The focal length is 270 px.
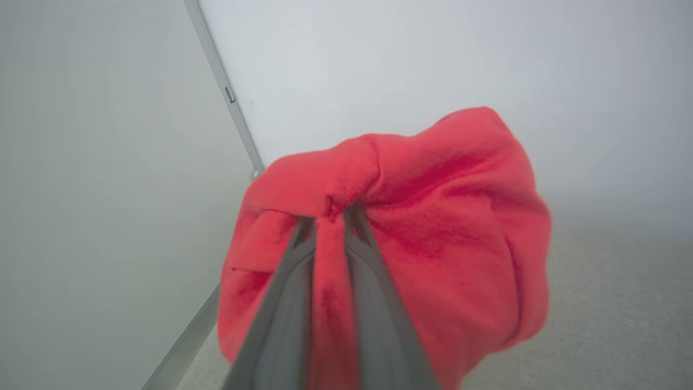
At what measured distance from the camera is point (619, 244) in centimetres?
32.4

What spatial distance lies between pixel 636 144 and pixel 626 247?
18.0 cm

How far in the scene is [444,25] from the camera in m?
0.397

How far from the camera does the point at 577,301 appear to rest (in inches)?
10.56

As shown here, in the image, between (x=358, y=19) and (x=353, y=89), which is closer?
(x=358, y=19)

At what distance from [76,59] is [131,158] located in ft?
0.517

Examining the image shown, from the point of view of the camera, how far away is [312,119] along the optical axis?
2.024 feet

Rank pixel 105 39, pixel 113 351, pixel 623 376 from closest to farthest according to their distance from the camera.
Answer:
pixel 623 376, pixel 105 39, pixel 113 351

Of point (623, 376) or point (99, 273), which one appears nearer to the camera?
point (623, 376)

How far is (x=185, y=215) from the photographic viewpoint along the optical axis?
0.546 metres

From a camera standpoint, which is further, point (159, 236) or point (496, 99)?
point (159, 236)

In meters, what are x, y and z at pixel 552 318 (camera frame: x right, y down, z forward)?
(0.213, 0.134, 0.259)

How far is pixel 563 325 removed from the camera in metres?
0.253

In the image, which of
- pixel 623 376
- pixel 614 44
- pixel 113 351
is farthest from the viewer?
pixel 113 351

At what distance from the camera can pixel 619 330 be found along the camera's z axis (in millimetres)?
241

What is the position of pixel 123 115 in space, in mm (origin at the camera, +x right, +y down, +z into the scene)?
(-350, -113, 408)

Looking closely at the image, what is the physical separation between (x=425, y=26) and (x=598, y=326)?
44.1 centimetres

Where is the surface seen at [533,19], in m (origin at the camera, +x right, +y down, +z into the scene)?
(0.260, -0.231, 0.349)

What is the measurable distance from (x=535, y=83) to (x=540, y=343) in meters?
0.359

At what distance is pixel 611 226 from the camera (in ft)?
1.550

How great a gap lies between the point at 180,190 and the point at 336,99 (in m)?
0.367

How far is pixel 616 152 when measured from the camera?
40.0 centimetres

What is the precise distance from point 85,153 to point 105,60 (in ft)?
0.452
